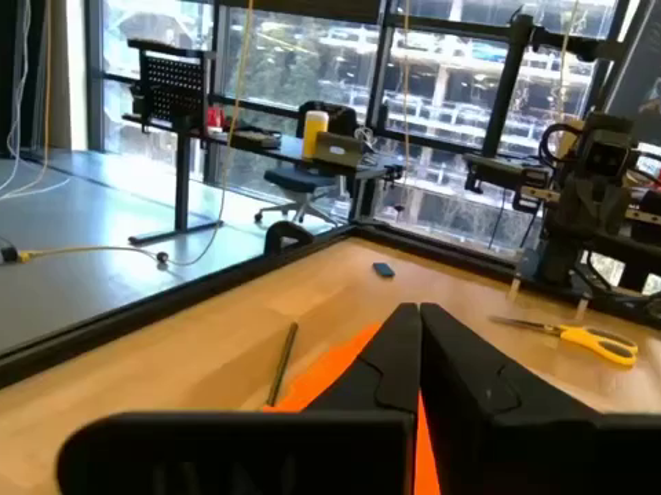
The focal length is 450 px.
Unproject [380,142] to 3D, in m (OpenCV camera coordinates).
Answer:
(0.407, -0.838, 3.534)

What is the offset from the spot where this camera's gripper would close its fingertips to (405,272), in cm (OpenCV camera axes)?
(9.9, 2.1, 59.6)

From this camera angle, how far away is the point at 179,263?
270.6 centimetres

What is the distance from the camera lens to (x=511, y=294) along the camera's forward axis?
2.214ft

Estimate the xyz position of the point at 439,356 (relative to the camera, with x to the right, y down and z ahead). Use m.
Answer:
(0.020, 0.019, 0.077)

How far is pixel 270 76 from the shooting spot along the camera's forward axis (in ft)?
12.623

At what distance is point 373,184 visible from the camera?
2.342 meters

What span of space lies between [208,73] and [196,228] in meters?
1.281

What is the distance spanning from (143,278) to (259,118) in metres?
2.026

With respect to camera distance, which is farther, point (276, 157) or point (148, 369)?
point (276, 157)

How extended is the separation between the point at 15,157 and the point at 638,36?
4.777 metres

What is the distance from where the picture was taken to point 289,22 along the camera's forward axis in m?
3.640

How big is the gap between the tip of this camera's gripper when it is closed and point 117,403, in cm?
32.1

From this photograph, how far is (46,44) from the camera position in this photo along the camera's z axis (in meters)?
4.140

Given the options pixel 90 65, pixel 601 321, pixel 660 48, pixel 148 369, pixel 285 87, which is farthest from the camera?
pixel 90 65

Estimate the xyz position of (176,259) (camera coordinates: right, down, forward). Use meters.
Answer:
(-0.907, 0.071, 2.767)

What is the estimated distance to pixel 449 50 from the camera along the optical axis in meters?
3.209

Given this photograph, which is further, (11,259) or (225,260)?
(225,260)

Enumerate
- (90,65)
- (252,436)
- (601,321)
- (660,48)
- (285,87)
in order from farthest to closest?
(90,65) > (285,87) > (660,48) > (601,321) > (252,436)

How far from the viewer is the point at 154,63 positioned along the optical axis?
2.448 m

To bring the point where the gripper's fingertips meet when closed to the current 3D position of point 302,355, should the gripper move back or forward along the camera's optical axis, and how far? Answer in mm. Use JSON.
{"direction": "forward", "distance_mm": 340}

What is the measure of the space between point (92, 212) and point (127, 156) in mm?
1637

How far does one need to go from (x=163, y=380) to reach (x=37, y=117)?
4787 mm

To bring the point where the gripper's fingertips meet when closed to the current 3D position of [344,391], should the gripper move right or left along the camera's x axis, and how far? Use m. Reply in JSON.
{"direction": "left", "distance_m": 0.019}

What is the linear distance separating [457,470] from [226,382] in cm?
34.9

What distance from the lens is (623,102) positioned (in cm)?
89.1
